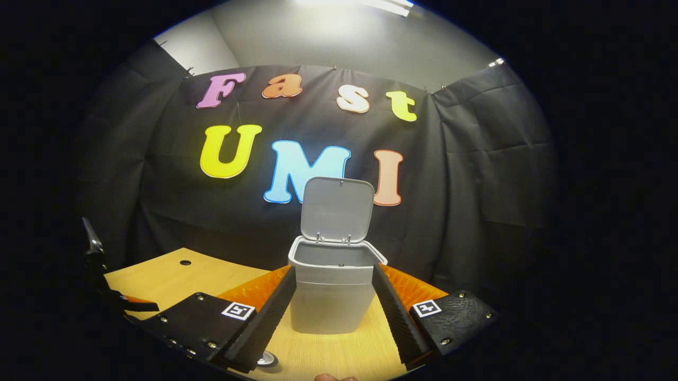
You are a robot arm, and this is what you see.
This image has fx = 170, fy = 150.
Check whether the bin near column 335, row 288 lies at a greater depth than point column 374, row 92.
nope
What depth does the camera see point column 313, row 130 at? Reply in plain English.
Estimated at 716 mm.
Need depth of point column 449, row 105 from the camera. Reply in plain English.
I'd say 798 mm.
